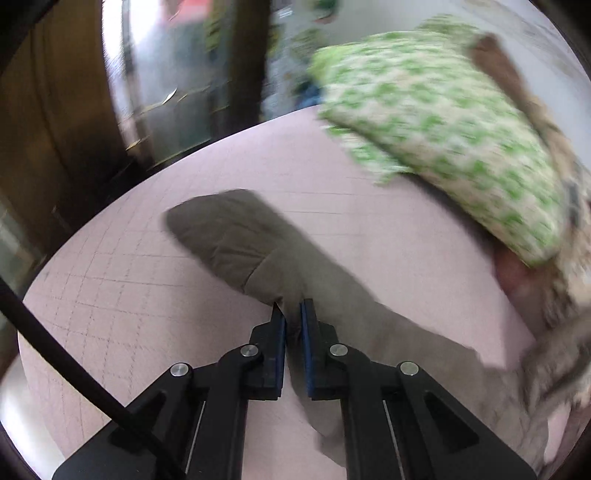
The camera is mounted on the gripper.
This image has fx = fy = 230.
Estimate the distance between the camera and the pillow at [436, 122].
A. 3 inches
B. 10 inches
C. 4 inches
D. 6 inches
B.

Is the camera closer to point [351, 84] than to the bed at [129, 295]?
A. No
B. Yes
A.

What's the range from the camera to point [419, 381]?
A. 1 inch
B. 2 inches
B.

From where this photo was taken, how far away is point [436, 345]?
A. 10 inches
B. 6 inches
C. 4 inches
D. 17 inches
B.

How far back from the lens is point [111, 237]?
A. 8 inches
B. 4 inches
A.

